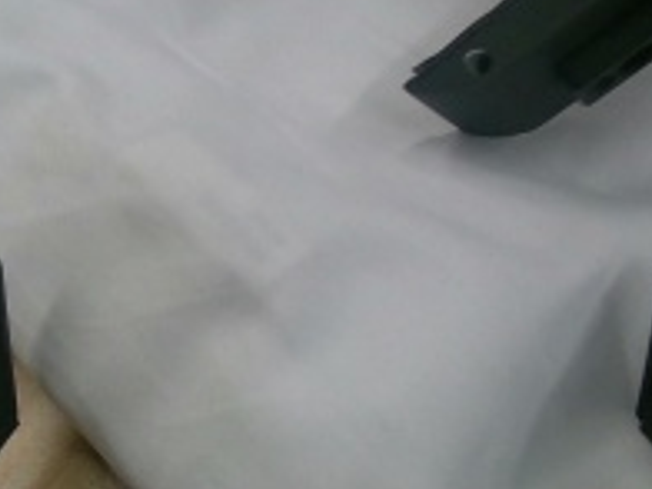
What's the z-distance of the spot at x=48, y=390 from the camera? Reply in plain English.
Depth: 9.6 cm.
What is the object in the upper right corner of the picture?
A dark, angular gripper-like part
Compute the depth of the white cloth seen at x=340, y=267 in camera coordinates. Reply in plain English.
The white cloth seen at x=340, y=267 sits about 10.4 cm away.
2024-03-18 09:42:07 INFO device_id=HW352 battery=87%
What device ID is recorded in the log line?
The recorded device ID is HW352.
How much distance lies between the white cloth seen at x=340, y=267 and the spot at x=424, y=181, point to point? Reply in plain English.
Around 2.4 cm.
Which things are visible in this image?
Pale cloth, dark gripper parts, tan surface
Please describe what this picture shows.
The picture shows a slightly blurry close view of a wrinkled, pale grey or white cloth, with a dark gripper-like part at the upper right and a tan surface at the lower left.
